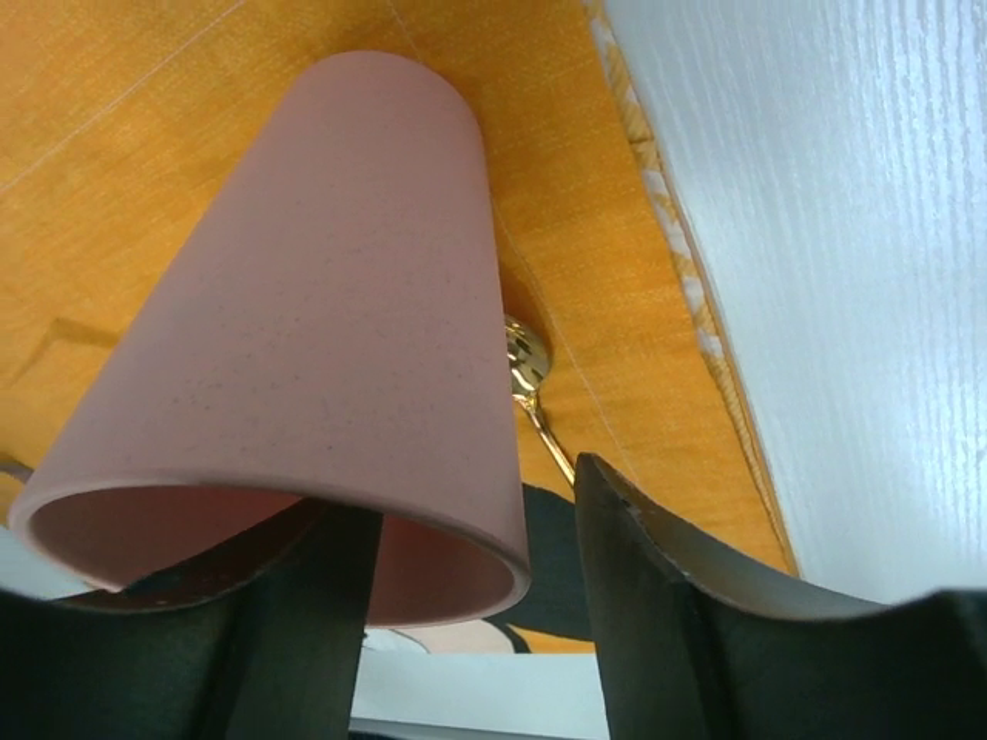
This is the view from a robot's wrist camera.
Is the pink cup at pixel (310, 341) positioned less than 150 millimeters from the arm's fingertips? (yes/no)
Yes
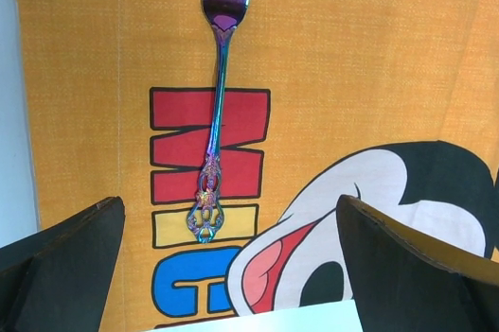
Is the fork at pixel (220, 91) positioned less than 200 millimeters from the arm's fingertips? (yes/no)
Yes
